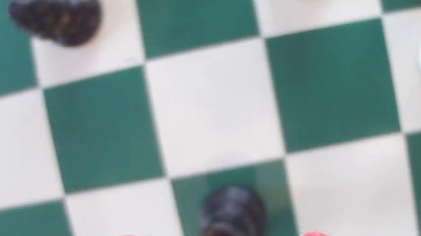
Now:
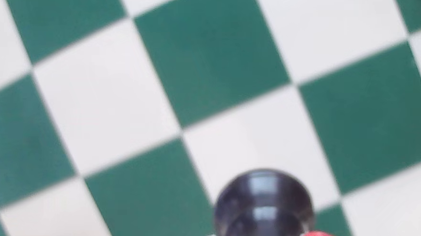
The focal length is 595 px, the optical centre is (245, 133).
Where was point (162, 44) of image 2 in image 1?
out of view
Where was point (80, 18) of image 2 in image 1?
out of view
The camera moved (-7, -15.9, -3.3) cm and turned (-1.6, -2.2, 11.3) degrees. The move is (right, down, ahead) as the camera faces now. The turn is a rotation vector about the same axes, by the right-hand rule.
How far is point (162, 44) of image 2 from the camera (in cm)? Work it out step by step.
Same point in image 1: out of view, so can't triangulate
Estimated depth ≈ 17.7 cm
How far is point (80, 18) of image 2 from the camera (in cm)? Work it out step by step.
Same point in image 1: out of view, so can't triangulate
Estimated depth ≈ 17.7 cm
